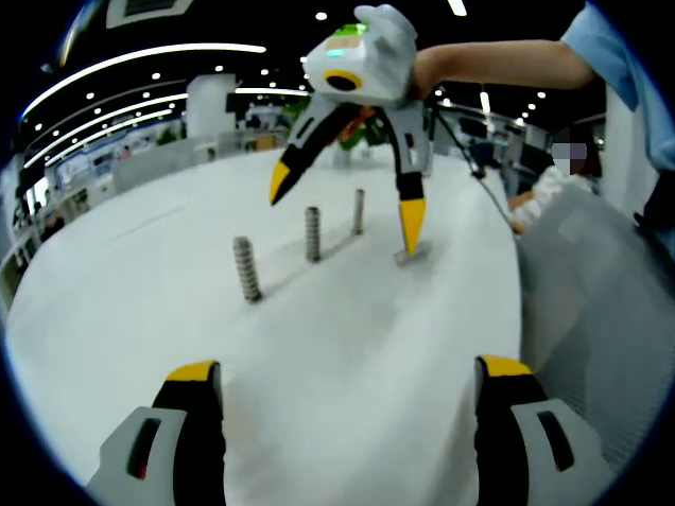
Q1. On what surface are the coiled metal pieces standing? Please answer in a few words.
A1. On the white tabletop

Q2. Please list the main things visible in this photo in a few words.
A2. Grippers, coiled metal pieces, white table, person's arm, ceiling lights

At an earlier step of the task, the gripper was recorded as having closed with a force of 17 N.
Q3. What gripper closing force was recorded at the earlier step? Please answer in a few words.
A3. 17 N

Q4. Give me the depth of the point seen at (359,210).
A4. 0.280 m

Q5. Which is closer to the camera if you compare point (447,98) and point (300,106)?
A5. Point (300,106)

Q6. Report the depth value at point (385,404).
A6. 0.111 m

Q7. Quick one: depth of point (270,84)?
A7. 4.318 m

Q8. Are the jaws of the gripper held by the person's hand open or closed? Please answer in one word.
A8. Open

